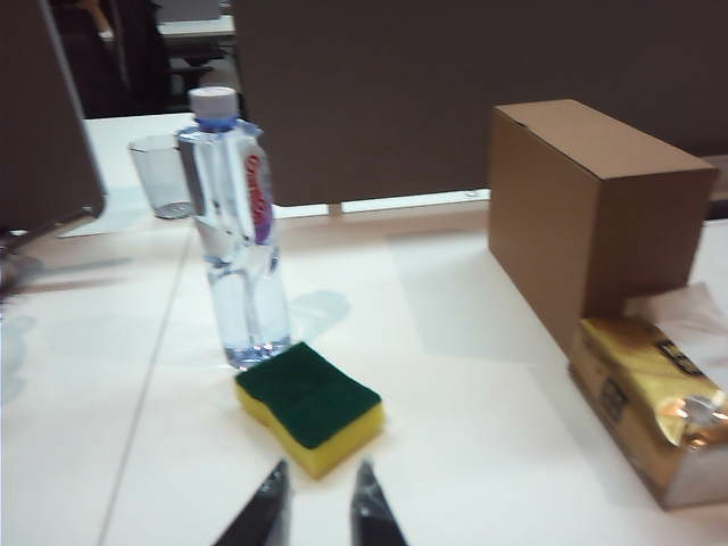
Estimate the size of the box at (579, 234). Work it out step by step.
Real size ~ 21.0 cm
Endpoints: (551, 334), (612, 118)
Size in pixels = sqrt((612 - 551)**2 + (334 - 118)**2) = 224 px
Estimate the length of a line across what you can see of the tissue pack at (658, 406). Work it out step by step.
Real size ~ 7.3 cm
Endpoints: (614, 437), (703, 375)
Size in pixels = sqrt((703 - 614)**2 + (437 - 375)**2) = 108 px
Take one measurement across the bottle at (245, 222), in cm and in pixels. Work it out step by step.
Real size ~ 5.8 cm
Endpoints: (199, 233), (272, 217)
Size in pixels = sqrt((272 - 199)**2 + (233 - 217)**2) = 75 px
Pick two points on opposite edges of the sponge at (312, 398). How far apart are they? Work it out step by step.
Real size ~ 6.9 cm
Endpoints: (276, 435), (340, 371)
Size in pixels = sqrt((340 - 276)**2 + (435 - 371)**2) = 91 px
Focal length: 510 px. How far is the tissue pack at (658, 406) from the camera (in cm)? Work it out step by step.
Depth = focal length * real size / size in pixels = 510 * 7.3 / 108 = 34.5 cm
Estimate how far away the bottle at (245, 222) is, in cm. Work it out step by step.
Depth = focal length * real size / size in pixels = 510 * 5.8 / 75 = 39.4 cm
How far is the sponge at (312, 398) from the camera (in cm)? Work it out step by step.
Depth = focal length * real size / size in pixels = 510 * 6.9 / 91 = 38.7 cm
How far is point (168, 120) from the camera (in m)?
1.27
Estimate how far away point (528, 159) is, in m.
0.49
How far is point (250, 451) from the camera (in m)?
0.39
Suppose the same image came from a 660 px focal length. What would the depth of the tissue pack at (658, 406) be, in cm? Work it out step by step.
Depth = focal length * real size / size in pixels = 660 * 7.3 / 108 = 44.6 cm
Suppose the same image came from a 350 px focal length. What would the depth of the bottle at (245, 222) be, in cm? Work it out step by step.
Depth = focal length * real size / size in pixels = 350 * 5.8 / 75 = 27.1 cm
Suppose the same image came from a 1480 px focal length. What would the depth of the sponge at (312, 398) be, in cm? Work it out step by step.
Depth = focal length * real size / size in pixels = 1480 * 6.9 / 91 = 112.2 cm
